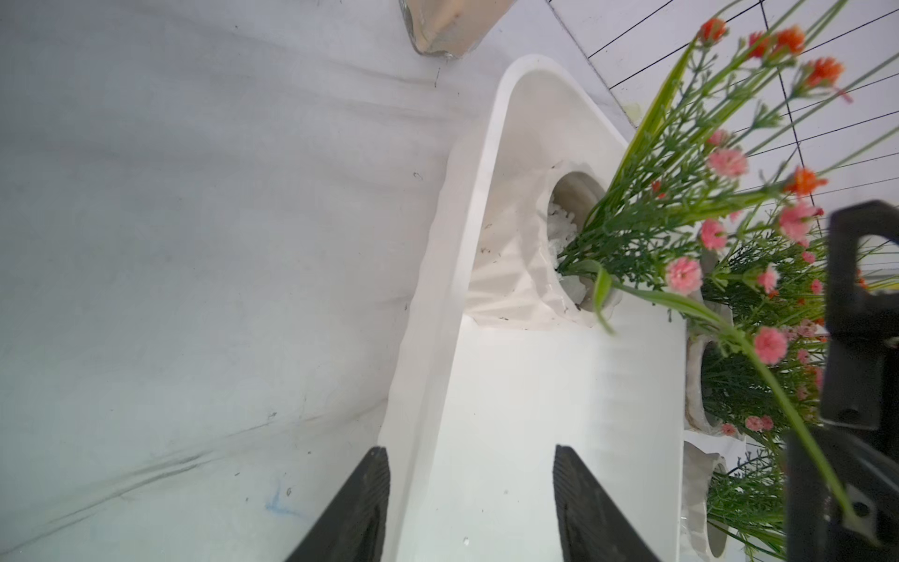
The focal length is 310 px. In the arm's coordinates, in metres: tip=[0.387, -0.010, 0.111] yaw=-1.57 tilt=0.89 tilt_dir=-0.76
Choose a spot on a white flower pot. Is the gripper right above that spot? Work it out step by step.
White flower pot: pixel (703, 541)
Spot straight below the gripper: (424, 440)
Offset right in the picture ≈ 0.260 m
Offset up in the picture ≈ -0.126 m
Picture right, in the arm's axes = (cos(yaw), sin(yaw)) = (cos(-1.57), sin(-1.57)) = (0.001, -1.000)
Picture up, in the arm's axes = (-sin(yaw), cos(yaw)) = (1.000, 0.001)
Move = offset right * picture right + offset up * picture up = 0.260 * (0.001, -1.000) + (-0.126) * (1.000, 0.001) = (-0.126, -0.260) m
Target = tip + move = (0.387, -0.010) + (-0.126, -0.260) = (0.261, -0.270) m
Distance to move = sqrt((-0.126)^2 + (-0.260)^2) = 0.289 m
Lined up (within 0.02 m)? 0.289 >= 0.02, so no
